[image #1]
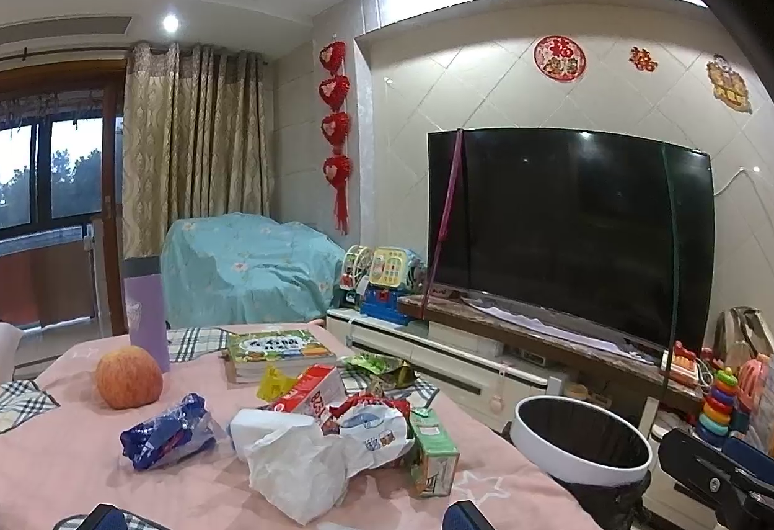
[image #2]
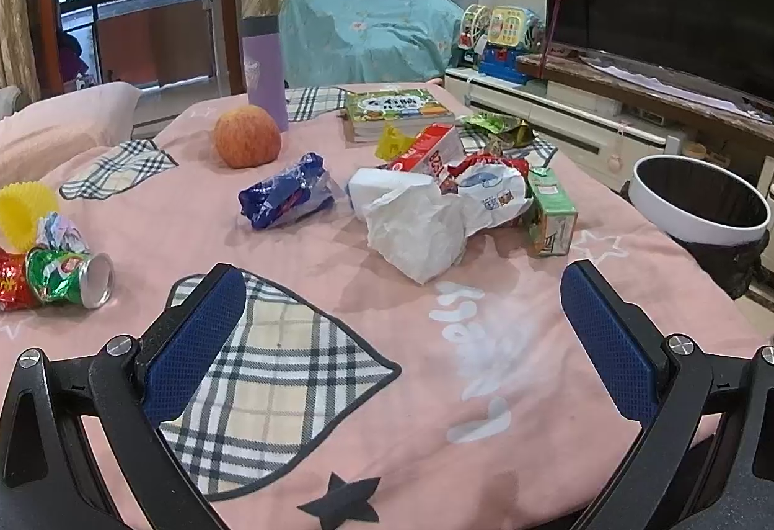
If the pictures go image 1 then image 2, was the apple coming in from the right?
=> No.
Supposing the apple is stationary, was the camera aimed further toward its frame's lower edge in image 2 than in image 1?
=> Yes.
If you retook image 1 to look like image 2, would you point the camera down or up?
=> Down.
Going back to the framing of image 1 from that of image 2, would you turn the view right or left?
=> Right.
